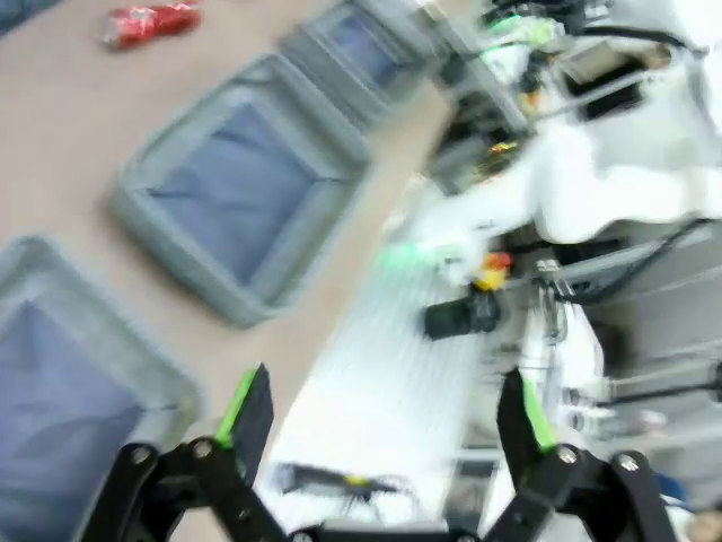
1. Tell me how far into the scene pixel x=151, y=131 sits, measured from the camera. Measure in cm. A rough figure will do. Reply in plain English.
41 cm.
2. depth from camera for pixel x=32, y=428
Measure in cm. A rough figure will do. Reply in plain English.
The camera is 26 cm from pixel x=32, y=428.
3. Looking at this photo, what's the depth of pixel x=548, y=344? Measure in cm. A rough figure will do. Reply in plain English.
Depth: 107 cm.
